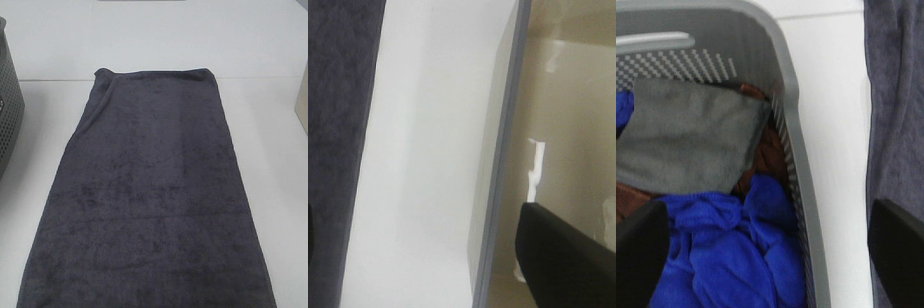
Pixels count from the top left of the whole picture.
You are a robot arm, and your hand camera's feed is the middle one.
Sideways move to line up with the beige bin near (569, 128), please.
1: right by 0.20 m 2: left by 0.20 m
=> 1
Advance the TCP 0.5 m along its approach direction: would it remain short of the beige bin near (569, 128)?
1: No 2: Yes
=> 1
